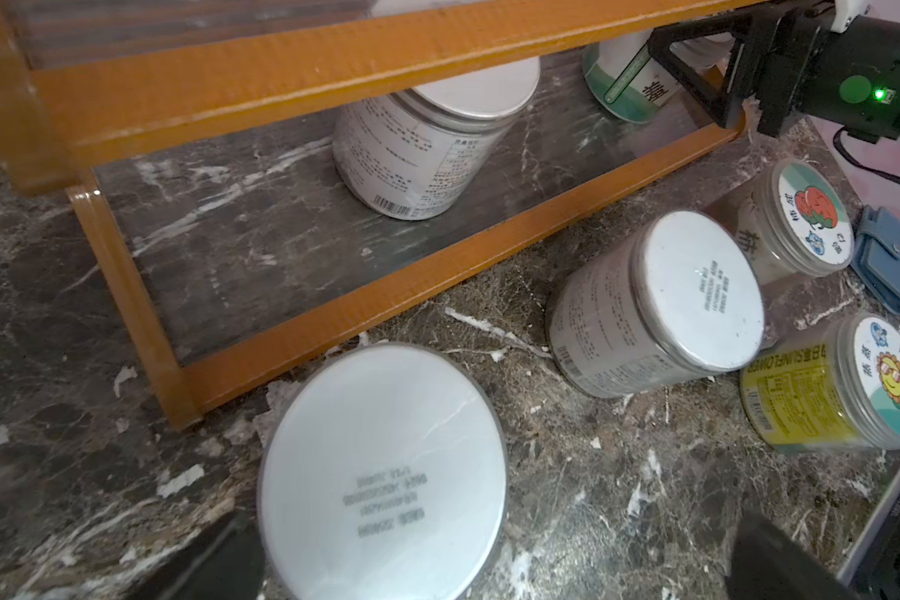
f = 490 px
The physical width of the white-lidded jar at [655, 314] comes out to 7.9 cm.
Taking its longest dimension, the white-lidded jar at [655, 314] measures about 12.1 cm.
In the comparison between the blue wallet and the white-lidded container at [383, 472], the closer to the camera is the white-lidded container.
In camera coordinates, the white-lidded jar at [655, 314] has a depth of 24.4 cm.
